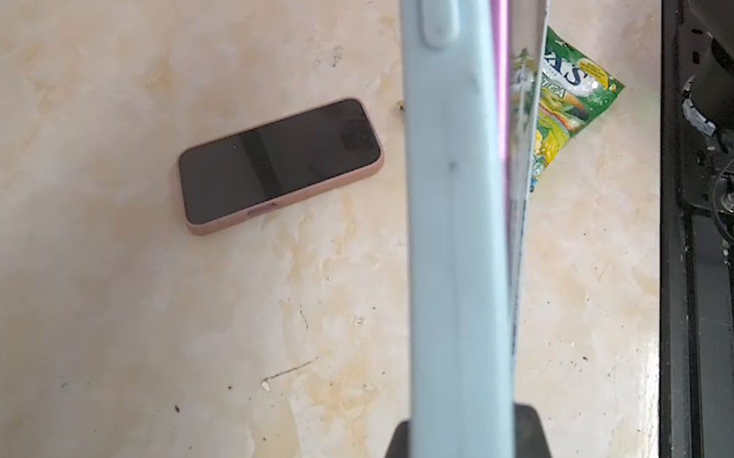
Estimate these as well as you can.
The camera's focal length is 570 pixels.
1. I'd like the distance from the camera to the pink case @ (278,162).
~45.2 centimeters
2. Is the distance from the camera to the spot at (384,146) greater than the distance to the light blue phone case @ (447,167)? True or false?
True
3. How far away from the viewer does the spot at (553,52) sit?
~46.6 centimeters
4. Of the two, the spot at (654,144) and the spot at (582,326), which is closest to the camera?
The spot at (582,326)
